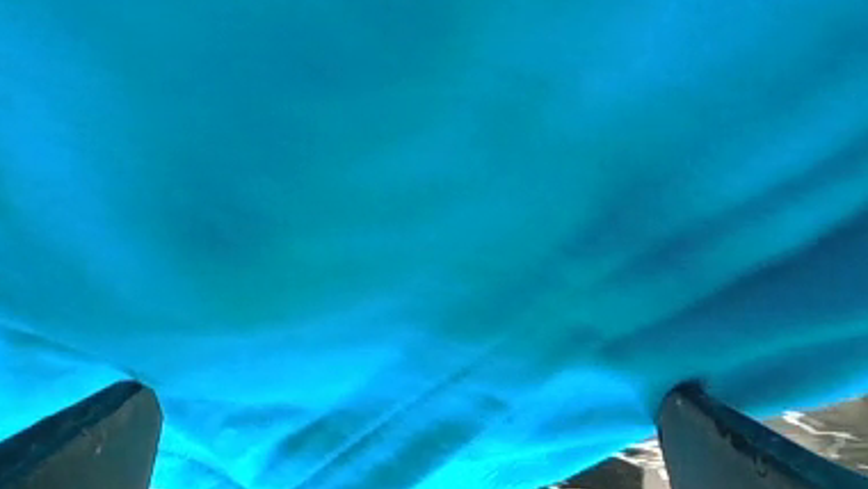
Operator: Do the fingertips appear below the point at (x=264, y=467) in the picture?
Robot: No.
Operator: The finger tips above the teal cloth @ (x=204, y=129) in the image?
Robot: No.
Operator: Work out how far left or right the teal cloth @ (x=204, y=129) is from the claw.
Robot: That's 2.3 cm left.
